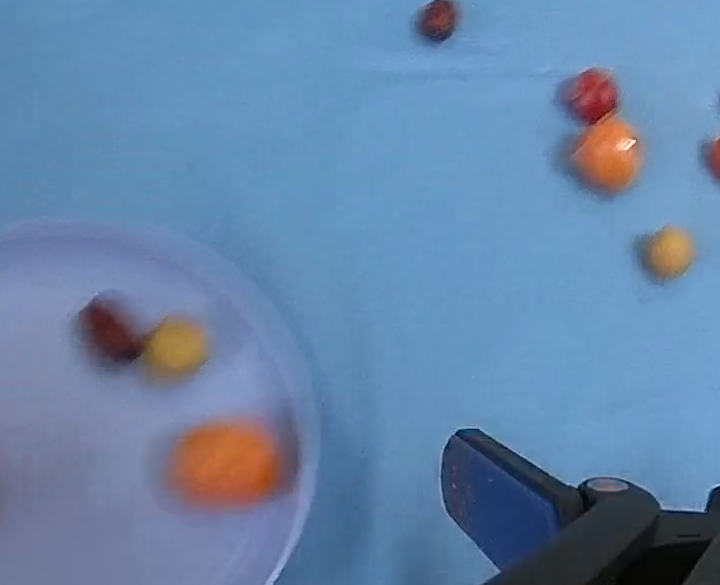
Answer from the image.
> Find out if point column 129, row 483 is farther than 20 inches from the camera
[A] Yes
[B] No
[B] No
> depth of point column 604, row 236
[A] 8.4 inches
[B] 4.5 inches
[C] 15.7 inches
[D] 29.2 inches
[C] 15.7 inches
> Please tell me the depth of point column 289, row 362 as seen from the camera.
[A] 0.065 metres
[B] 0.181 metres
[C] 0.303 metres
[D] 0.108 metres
[C] 0.303 metres
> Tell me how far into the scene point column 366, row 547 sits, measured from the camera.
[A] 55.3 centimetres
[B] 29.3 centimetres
[B] 29.3 centimetres
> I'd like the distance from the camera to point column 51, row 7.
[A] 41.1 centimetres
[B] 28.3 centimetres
[A] 41.1 centimetres
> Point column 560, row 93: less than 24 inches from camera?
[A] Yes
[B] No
[A] Yes
